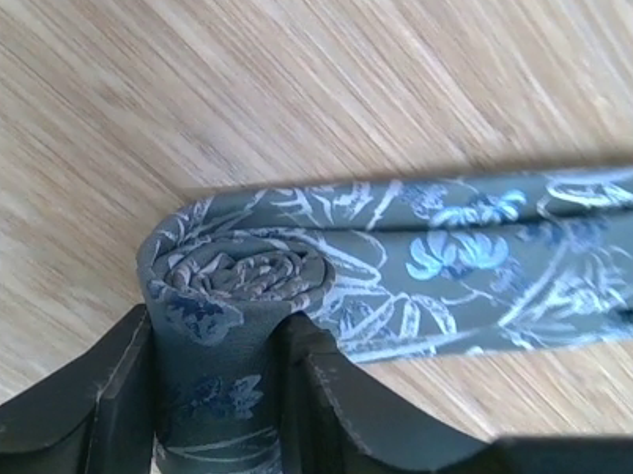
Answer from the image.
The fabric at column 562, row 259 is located 11 cm from the end effector's fingertips.
